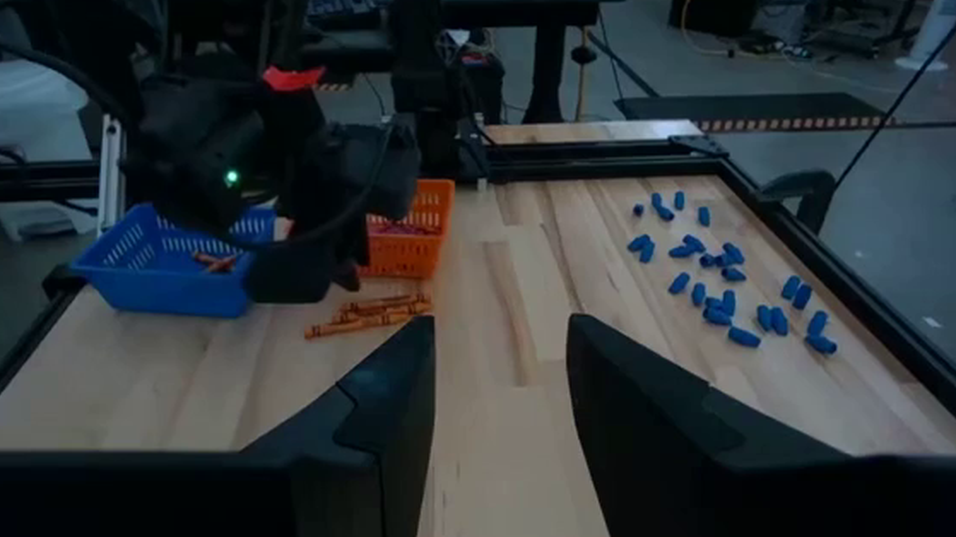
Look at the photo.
[INFO] end effector tip to the orange basket at pixel (404, 255) distance: 0.420 meters
